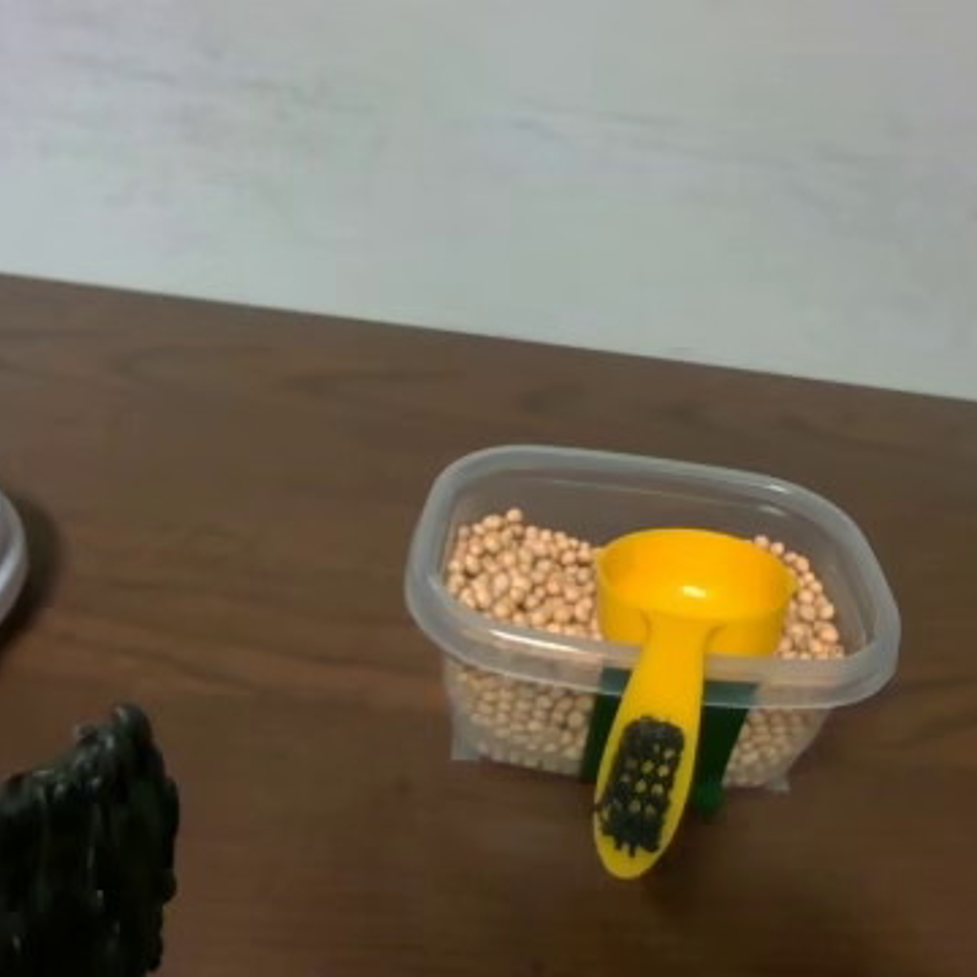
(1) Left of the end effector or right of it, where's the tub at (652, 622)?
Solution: right
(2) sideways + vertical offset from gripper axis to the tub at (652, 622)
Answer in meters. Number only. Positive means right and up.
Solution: 0.02, -0.07
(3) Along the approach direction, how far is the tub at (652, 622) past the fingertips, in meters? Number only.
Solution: 0.15
